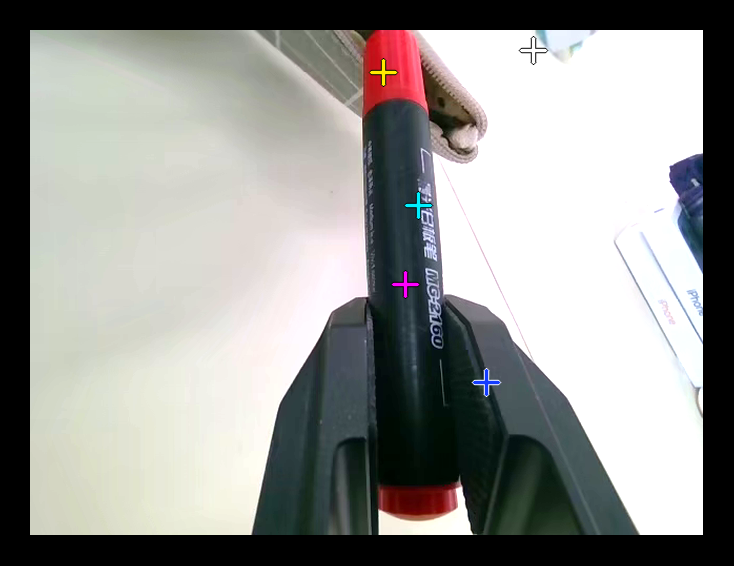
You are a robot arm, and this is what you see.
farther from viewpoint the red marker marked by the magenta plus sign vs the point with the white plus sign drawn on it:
point with the white plus sign drawn on it
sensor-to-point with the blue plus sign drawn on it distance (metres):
0.063
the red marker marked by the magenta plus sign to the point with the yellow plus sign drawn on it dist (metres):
0.059
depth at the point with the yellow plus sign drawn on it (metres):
0.108
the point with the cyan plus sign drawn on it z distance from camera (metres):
0.095
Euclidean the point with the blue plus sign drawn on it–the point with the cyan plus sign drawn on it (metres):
0.046
